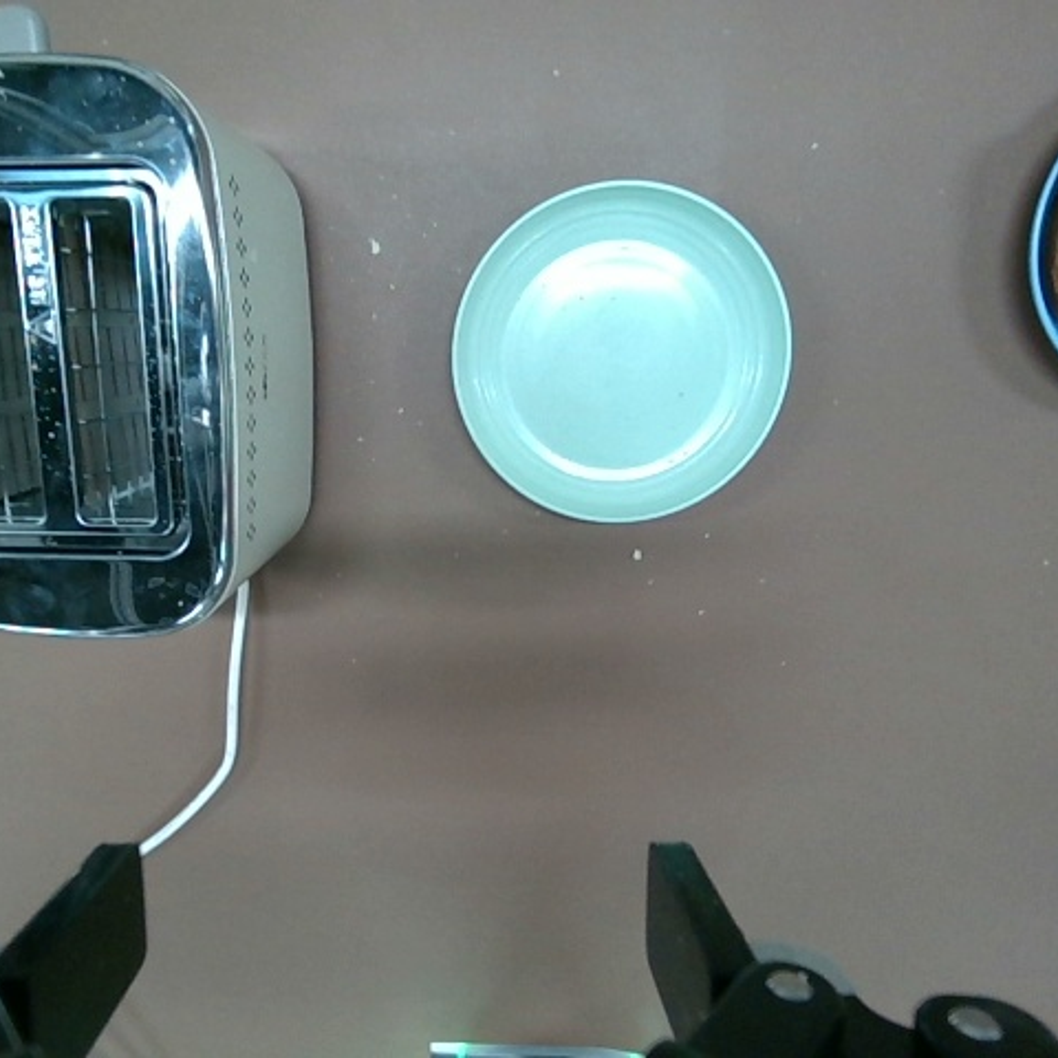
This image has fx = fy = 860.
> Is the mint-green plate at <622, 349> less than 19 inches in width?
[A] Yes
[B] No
[A] Yes
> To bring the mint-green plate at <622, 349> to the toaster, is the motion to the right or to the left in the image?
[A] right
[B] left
[B] left
